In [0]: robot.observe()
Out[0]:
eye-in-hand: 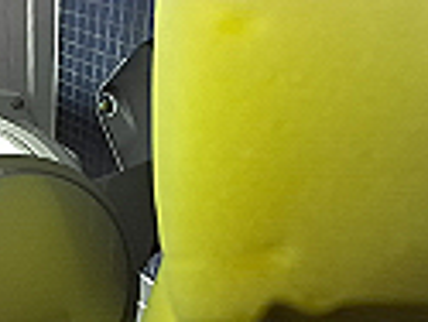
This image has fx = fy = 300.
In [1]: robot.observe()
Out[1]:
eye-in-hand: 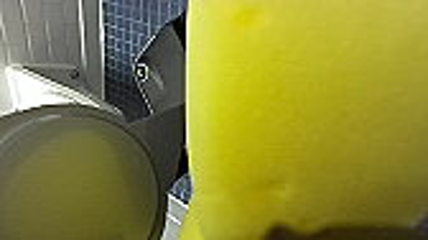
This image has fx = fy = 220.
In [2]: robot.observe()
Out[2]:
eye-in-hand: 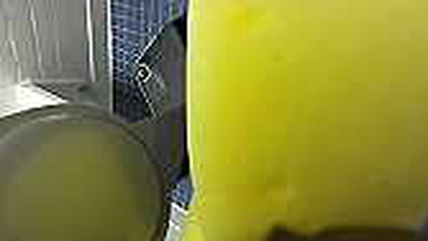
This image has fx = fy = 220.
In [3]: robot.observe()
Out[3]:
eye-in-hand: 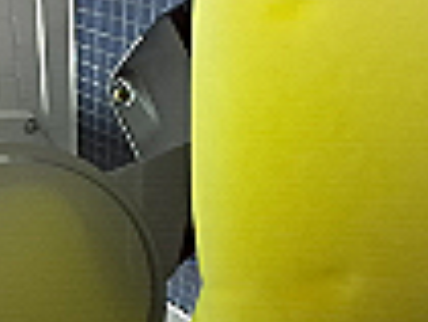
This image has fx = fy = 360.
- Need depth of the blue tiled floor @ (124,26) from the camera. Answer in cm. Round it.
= 103
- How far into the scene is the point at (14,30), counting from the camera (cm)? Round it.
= 103
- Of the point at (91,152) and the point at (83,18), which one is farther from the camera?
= point at (91,152)
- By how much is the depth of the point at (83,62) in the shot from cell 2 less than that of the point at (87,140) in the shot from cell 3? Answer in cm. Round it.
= 23
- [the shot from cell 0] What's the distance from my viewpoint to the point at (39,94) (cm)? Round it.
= 108
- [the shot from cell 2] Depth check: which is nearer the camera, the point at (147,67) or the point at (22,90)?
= point at (147,67)
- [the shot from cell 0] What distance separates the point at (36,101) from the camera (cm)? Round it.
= 108
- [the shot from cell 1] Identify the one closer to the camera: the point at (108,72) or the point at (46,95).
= point at (46,95)
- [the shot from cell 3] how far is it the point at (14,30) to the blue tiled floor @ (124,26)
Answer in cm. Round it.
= 31
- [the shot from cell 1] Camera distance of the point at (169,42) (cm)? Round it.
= 60
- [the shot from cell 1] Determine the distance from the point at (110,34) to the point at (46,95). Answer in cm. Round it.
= 46
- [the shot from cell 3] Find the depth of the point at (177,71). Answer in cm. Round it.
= 62
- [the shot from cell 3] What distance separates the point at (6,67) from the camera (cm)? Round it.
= 104
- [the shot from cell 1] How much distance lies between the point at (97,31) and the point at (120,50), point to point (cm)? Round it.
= 14
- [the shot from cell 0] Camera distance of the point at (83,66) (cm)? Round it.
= 105
